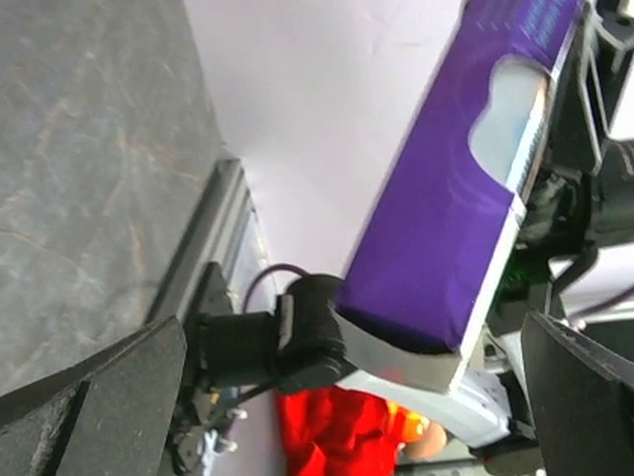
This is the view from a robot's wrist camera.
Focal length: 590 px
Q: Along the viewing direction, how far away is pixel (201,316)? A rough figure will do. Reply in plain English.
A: I'd estimate 20 inches.
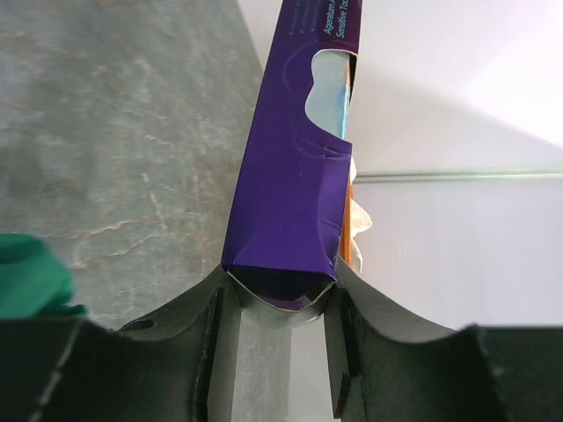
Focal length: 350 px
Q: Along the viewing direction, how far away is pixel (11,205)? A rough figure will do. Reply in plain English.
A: I'd estimate 7 inches.
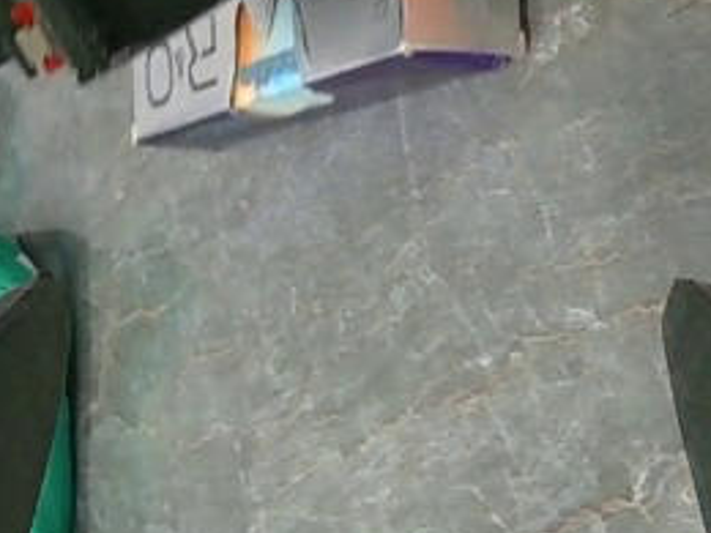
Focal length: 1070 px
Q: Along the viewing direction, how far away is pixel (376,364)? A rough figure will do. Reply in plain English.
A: I'd estimate 15 inches.
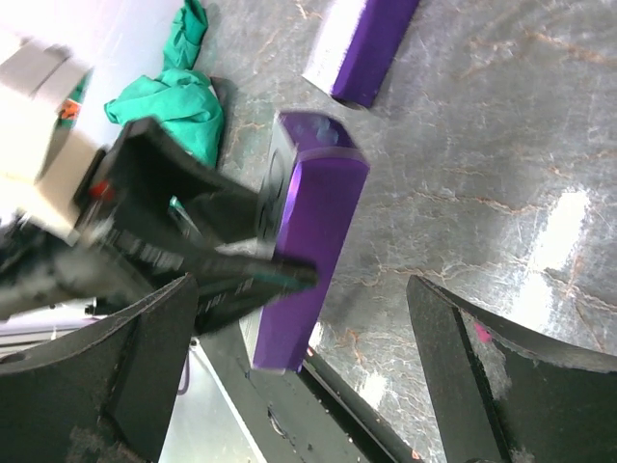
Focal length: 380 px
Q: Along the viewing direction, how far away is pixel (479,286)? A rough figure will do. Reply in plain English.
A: I'd estimate 8 inches.
